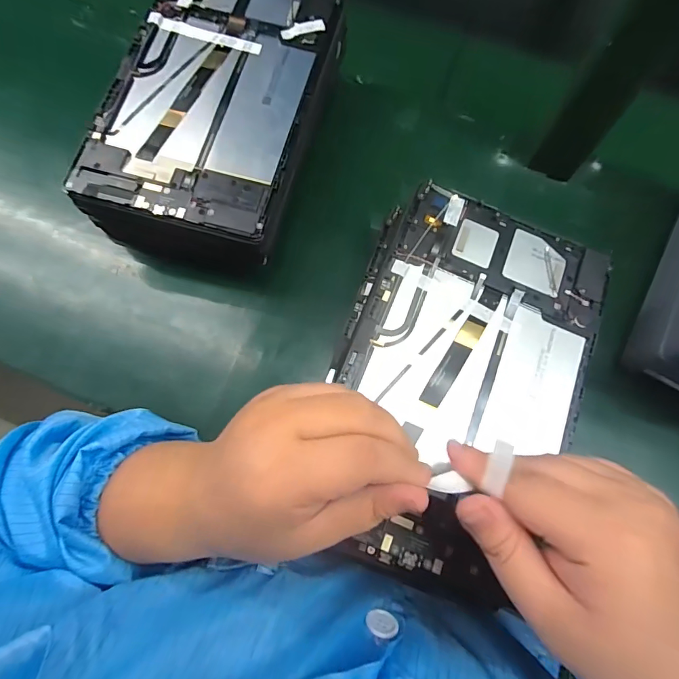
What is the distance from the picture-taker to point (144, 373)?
0.345 m

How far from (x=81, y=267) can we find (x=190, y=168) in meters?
0.148

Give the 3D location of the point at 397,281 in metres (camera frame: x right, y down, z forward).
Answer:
(0.038, -0.038, 0.278)

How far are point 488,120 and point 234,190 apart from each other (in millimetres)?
269

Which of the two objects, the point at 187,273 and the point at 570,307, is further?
the point at 187,273

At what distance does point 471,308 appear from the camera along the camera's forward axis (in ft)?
0.922

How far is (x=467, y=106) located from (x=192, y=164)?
0.283m

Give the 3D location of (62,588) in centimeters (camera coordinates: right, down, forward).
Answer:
(-13.0, 11.7, 19.8)

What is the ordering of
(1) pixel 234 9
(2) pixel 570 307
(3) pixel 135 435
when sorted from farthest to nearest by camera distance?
(1) pixel 234 9 > (2) pixel 570 307 > (3) pixel 135 435

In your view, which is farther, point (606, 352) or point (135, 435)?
point (606, 352)

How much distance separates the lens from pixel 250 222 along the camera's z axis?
296 mm

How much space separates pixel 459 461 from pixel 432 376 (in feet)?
0.263

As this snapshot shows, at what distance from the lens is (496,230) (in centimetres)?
29.9

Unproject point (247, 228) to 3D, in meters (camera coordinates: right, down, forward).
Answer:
(-0.064, -0.077, 0.294)

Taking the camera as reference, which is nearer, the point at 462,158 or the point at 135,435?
the point at 135,435

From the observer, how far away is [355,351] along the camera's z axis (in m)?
0.264

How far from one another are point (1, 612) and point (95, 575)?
37mm

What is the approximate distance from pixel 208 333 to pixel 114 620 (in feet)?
0.692

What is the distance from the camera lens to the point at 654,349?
1.004 feet

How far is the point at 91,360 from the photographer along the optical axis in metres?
0.347

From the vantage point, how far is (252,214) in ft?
0.978

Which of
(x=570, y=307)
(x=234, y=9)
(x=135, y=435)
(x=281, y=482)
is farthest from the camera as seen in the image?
(x=234, y=9)

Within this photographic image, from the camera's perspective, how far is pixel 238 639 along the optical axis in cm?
19.7
